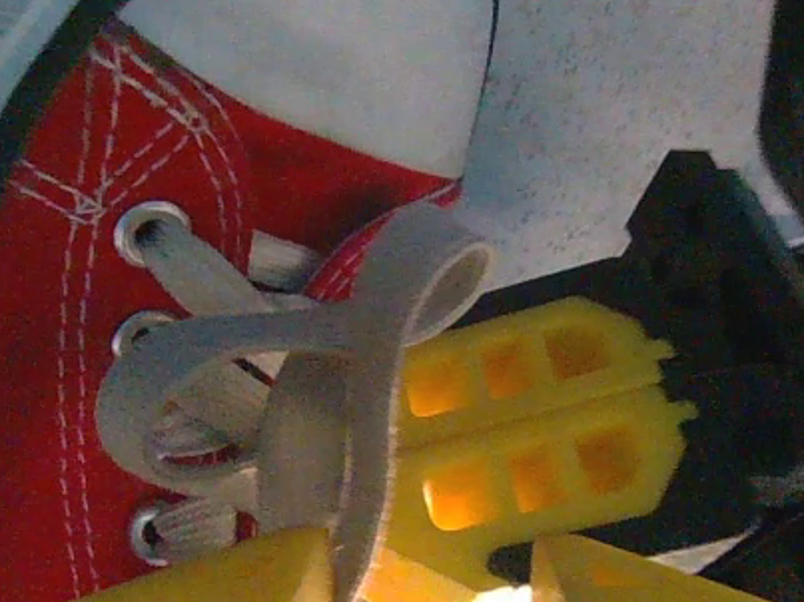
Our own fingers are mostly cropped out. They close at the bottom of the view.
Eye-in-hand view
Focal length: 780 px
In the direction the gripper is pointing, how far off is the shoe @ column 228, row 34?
Something like 0.030 metres.
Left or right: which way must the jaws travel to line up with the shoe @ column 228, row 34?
Pretty sure it's left.
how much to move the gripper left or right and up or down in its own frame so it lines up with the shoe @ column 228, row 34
Go 0.025 metres left and 0.057 metres up.
